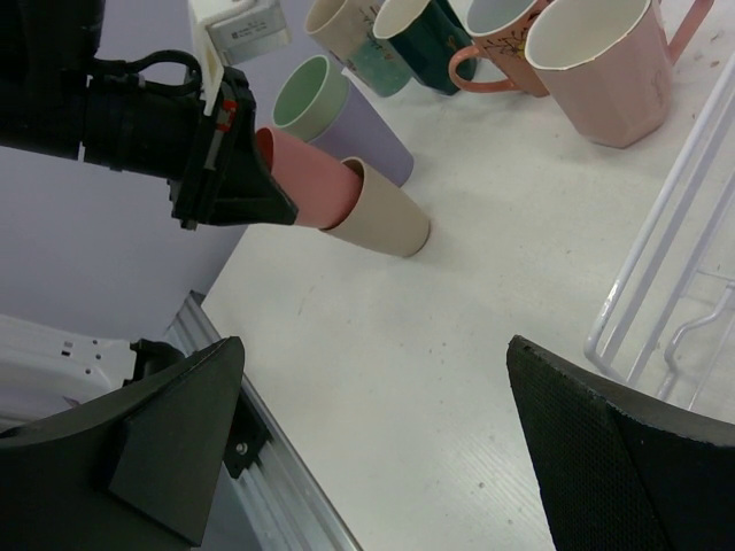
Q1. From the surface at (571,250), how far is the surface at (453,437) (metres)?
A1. 0.183 m

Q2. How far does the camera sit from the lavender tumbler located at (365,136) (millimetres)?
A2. 480 mm

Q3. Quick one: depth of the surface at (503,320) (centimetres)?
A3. 38.5 cm

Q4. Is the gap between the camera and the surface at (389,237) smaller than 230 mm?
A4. no

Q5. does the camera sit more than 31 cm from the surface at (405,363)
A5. yes

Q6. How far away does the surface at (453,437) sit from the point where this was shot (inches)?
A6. 14.7 in

